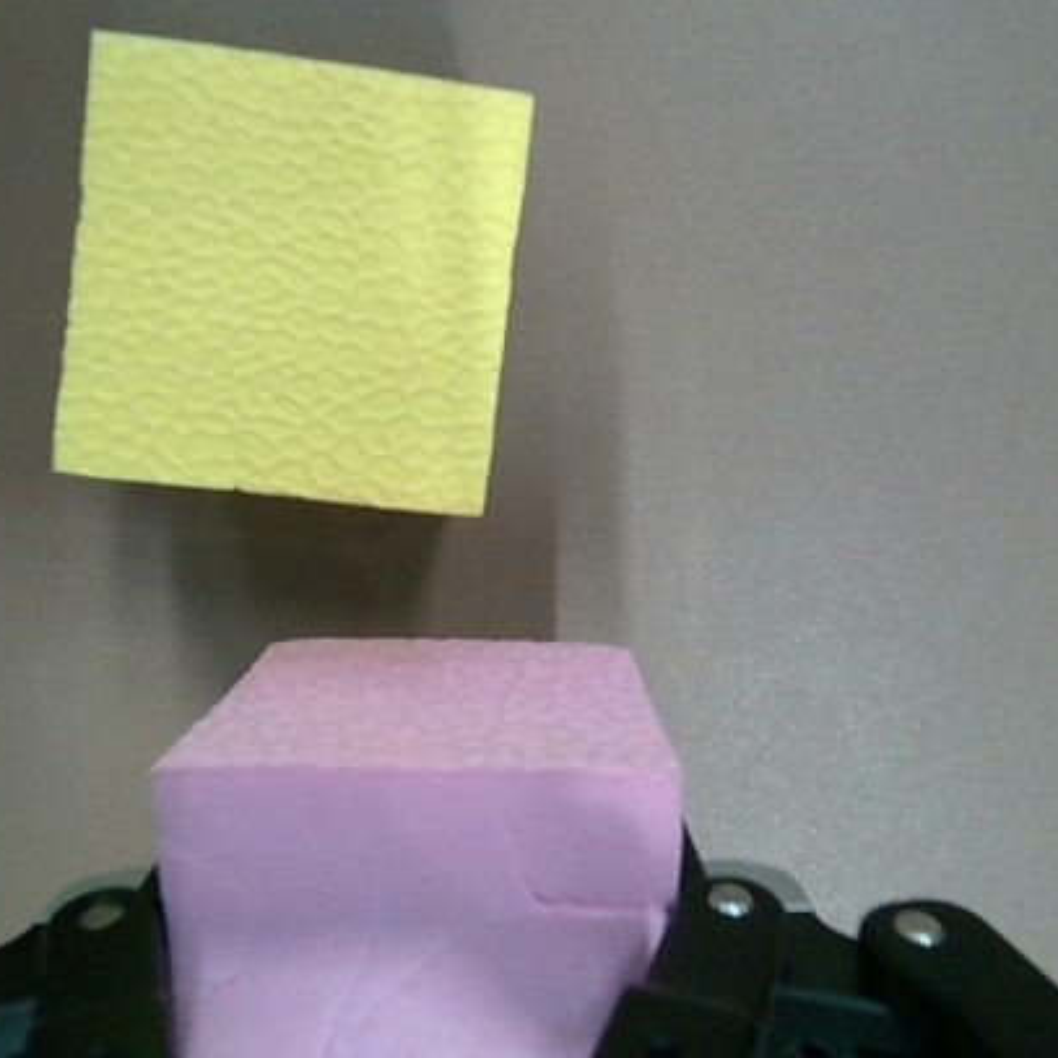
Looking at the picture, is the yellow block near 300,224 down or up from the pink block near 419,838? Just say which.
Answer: Up.
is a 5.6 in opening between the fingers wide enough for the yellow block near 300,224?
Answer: Yes.
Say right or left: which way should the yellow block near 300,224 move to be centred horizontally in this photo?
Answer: Right.
